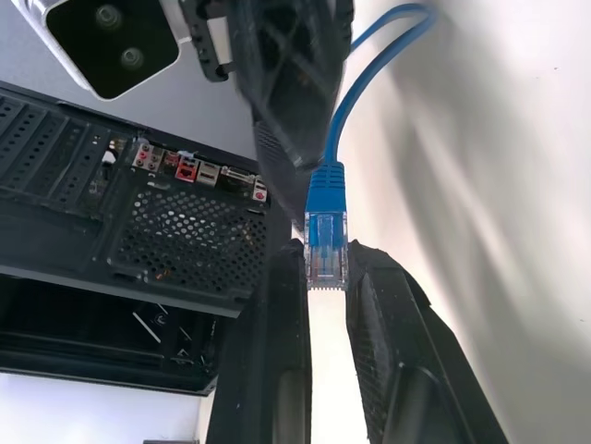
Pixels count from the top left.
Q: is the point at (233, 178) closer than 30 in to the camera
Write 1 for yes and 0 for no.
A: 1
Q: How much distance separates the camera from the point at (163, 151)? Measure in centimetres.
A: 37.3
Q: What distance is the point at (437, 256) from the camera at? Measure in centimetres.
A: 15.5
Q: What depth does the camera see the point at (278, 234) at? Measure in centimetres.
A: 36.5
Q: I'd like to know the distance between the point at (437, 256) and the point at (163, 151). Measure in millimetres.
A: 306
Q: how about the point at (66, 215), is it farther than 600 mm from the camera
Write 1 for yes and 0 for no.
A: 0
